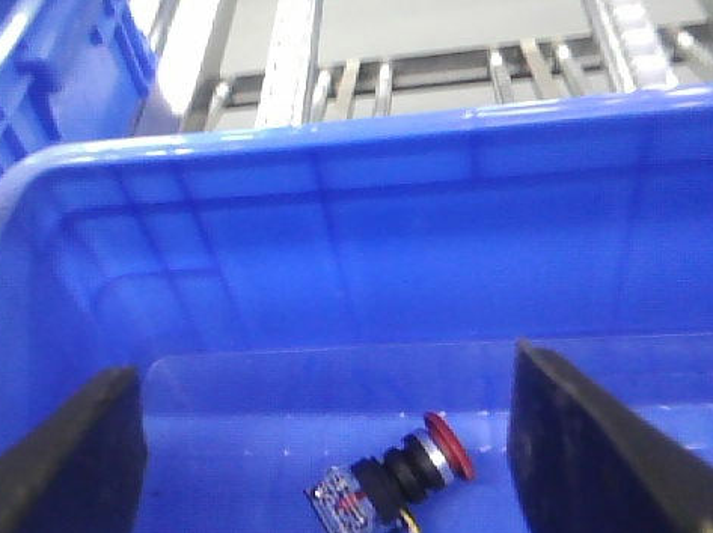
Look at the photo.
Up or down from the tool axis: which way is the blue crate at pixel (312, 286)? Down.
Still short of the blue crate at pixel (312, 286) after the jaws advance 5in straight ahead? Yes.
